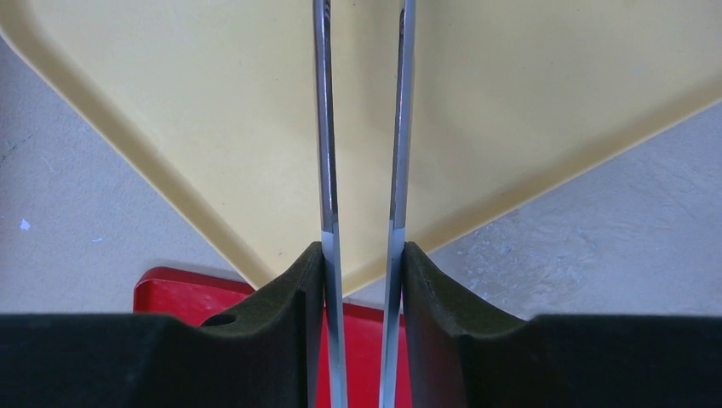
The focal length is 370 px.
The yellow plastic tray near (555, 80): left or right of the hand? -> For the yellow plastic tray near (555, 80), it's right.
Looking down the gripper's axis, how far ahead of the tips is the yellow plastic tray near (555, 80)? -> Roughly 0.082 metres ahead of the tips.
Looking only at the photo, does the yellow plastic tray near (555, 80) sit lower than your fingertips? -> No.
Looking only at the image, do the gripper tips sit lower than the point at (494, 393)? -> No.
